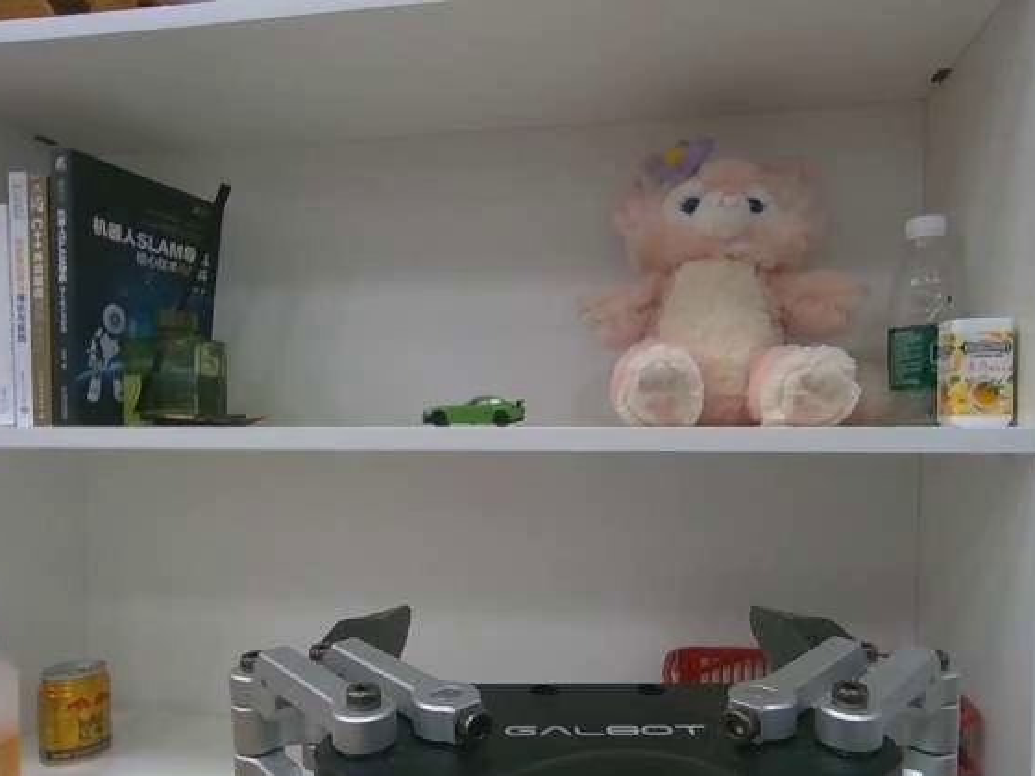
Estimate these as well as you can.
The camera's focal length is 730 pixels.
So how long's the small can at (74, 688)?
=> approx. 97mm
Okay, the small can at (74, 688) versus the tiny green toy car: which one's closer to the camera?
=> the tiny green toy car
